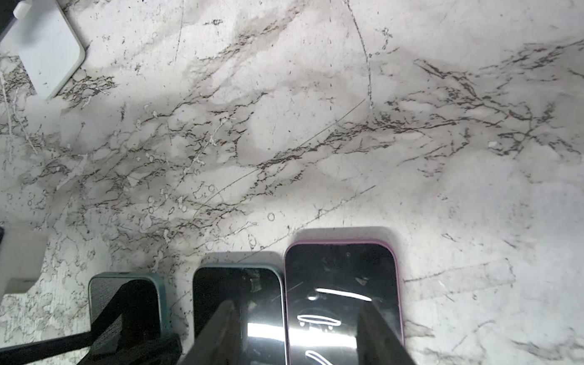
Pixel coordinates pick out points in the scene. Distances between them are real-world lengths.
distance point x=131, y=127 and point x=215, y=100
Answer:
Approx. 8.6 cm.
Need depth of point x=133, y=276 from the camera.
Answer:
Approx. 21.3 cm.
Can you estimate how far point x=133, y=276 is from point x=509, y=157?
Answer:
Approx. 25.9 cm.
depth from camera for point x=131, y=127
Answer:
Approx. 24.6 cm.
Of point x=37, y=161 and point x=17, y=251, which has the smaller depth?
Answer:
Point x=17, y=251.
How far off is point x=435, y=82 from whoever took this picture?
Answer:
Approx. 17.1 cm.
Who is nearer to the camera, point x=509, y=157 or point x=215, y=100?
Answer:
Point x=509, y=157.
